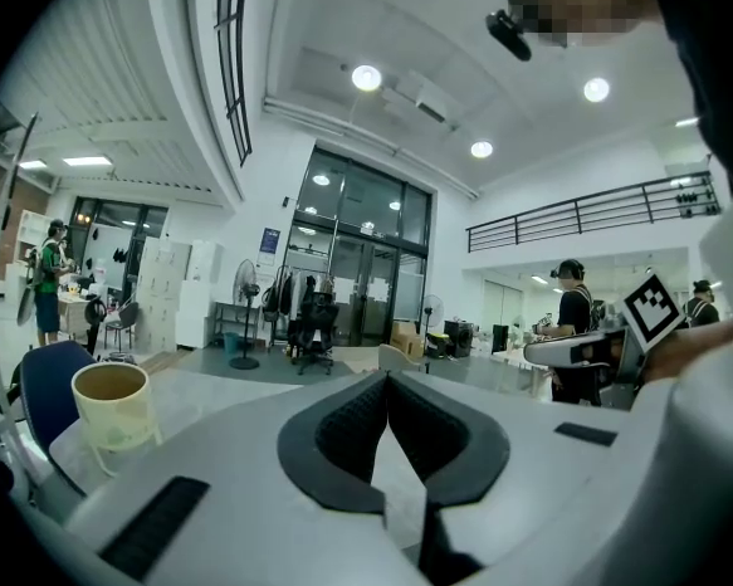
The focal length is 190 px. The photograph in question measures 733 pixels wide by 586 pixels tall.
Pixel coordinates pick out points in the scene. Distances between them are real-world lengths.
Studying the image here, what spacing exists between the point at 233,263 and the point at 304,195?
6.701 ft

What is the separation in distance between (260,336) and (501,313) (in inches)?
287.03

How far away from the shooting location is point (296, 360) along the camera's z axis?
2868 millimetres

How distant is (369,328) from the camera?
4380mm

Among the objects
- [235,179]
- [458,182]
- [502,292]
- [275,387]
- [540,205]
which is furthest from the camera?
[502,292]

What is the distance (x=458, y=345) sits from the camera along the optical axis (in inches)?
161.32

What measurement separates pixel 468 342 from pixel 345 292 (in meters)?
3.229

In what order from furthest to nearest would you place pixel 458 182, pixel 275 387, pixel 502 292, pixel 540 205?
pixel 502 292, pixel 458 182, pixel 540 205, pixel 275 387

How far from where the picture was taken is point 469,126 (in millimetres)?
3117

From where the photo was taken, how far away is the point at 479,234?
15.661 feet

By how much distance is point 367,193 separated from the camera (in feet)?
14.327

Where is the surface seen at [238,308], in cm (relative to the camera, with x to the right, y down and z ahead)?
(-220.0, 29.2, 297.5)

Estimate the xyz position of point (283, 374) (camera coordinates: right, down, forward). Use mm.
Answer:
(-1106, 1080, 2360)

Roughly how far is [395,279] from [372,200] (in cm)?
208.3

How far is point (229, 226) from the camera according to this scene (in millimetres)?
2966

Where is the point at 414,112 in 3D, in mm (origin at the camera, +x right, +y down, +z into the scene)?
(964, -3947, 3034)

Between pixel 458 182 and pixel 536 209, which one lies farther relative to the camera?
pixel 458 182

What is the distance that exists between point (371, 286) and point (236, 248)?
286.4 centimetres

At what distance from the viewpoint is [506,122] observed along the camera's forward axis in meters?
2.633

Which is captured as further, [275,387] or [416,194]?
[416,194]

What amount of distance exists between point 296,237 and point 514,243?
5.050 m

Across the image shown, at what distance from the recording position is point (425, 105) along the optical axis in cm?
236.8

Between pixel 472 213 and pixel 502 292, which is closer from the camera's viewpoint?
pixel 472 213
